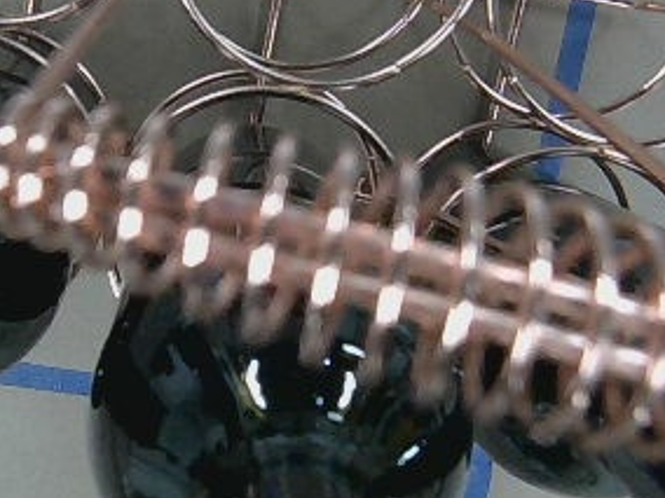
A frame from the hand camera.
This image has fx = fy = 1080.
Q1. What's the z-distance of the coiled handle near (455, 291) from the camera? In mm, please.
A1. 162 millimeters

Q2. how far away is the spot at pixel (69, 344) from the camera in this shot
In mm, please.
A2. 412 millimeters

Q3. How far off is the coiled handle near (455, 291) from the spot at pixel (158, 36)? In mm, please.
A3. 259 millimeters

